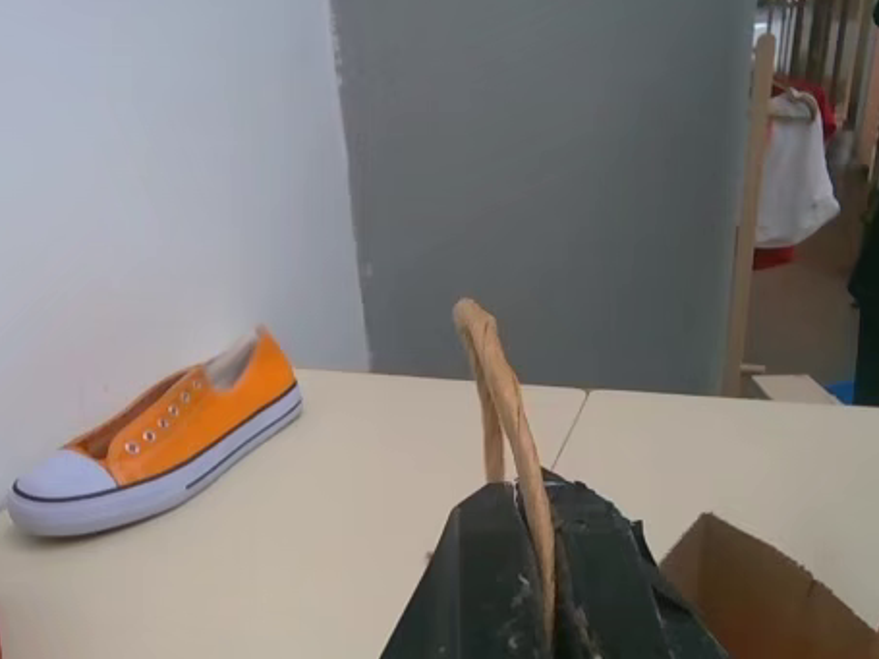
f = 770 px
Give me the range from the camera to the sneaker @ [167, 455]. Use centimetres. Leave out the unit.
52.7
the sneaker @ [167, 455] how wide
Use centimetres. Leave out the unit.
7.8
